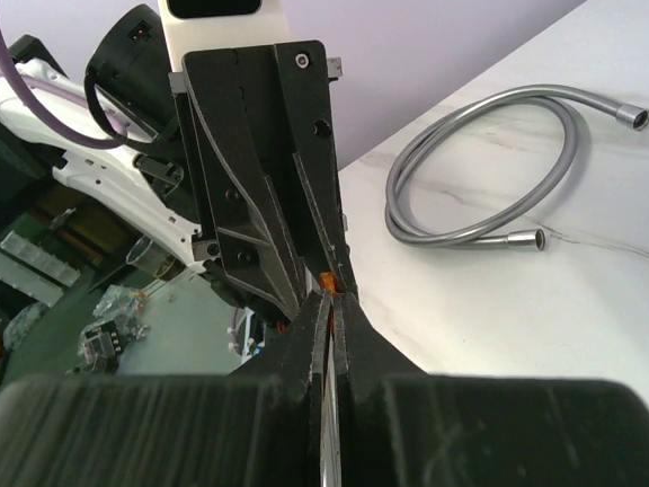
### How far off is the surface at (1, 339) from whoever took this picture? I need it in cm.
360.0 cm

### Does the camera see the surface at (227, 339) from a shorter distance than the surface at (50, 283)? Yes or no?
Yes

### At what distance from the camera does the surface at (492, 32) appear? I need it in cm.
70.8 cm

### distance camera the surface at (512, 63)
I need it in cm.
68.4 cm

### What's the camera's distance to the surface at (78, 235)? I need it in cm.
362.2 cm

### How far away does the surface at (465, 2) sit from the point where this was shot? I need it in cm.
68.0 cm

